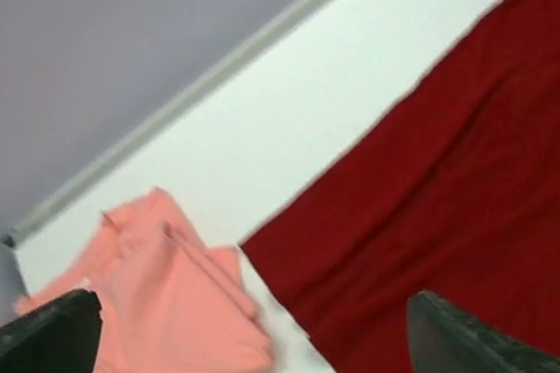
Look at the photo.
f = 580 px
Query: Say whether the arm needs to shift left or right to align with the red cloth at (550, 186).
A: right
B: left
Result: A: right
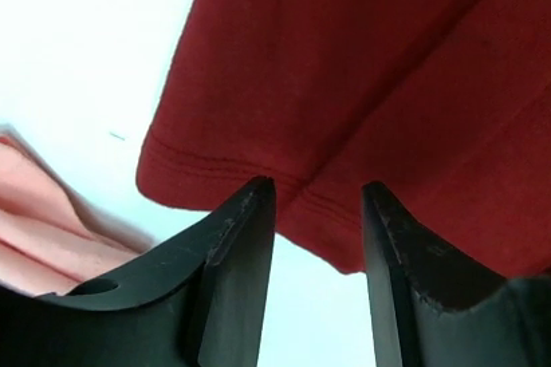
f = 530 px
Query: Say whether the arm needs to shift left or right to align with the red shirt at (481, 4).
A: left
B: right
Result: B: right
